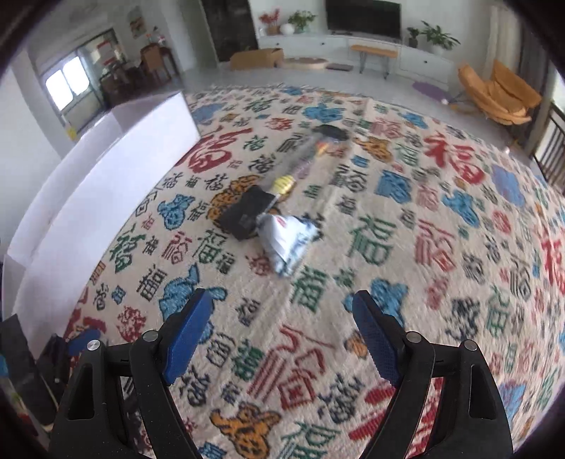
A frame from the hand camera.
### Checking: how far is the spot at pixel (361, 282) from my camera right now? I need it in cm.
I'd estimate 18.0 cm.

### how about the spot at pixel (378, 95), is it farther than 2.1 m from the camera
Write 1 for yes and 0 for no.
0

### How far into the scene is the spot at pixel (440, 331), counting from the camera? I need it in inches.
The camera is 5.6 in from the spot at pixel (440, 331).

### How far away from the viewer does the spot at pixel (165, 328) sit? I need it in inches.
About 2.9 in.

